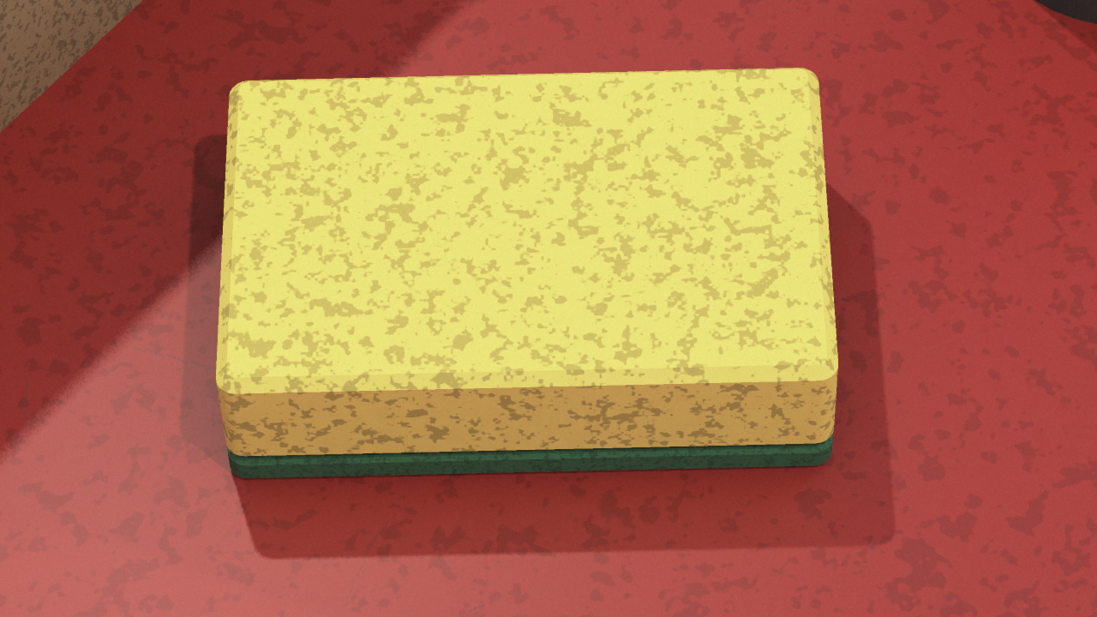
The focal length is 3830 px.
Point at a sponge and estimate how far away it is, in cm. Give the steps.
Location: (526, 274)
Endpoints: (221, 279), (831, 266)
Size in the image = sqrt((831 - 221)^2 + (279 - 266)^2) = 610 px
Physical size: about 10.6 cm
Distance from the camera = focal length * physical size / size in the image = 3830 * 10.6 / 610 = 66.6 cm
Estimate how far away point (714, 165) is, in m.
0.680
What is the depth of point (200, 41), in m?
0.738
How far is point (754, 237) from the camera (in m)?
0.670
